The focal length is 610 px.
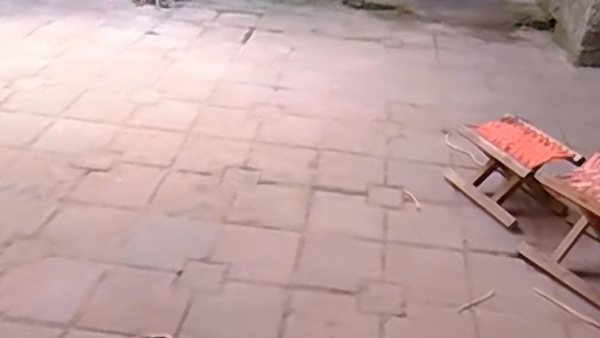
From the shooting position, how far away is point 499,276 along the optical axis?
57.33 inches

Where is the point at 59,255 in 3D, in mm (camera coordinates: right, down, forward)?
(-546, 198, 1432)

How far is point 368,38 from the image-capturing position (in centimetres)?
285.5

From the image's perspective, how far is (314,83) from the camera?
2380 millimetres

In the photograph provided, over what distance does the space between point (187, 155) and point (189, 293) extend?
56.3 cm

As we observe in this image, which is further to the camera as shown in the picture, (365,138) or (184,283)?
(365,138)

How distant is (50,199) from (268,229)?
0.562m

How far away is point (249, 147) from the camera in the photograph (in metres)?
1.905

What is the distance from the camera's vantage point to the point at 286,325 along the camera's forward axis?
1.275 metres

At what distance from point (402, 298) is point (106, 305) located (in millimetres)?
629

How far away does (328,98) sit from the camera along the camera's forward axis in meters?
2.249

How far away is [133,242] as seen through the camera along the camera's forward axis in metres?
1.469

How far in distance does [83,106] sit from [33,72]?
1.157 ft

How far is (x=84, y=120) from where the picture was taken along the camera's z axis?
1988 millimetres

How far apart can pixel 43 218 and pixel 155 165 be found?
1.119ft

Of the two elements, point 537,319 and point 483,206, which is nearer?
point 537,319

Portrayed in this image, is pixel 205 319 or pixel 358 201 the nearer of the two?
pixel 205 319

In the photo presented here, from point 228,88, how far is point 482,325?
52.85 inches

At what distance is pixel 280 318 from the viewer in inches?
50.90

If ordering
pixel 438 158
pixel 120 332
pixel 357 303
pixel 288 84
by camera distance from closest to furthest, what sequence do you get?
pixel 120 332 → pixel 357 303 → pixel 438 158 → pixel 288 84

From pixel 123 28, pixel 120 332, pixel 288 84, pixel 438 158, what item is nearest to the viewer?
pixel 120 332

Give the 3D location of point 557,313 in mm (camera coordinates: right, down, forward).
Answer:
(590, 332, 1361)

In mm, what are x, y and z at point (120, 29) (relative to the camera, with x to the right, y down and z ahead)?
(-762, -593, 2707)
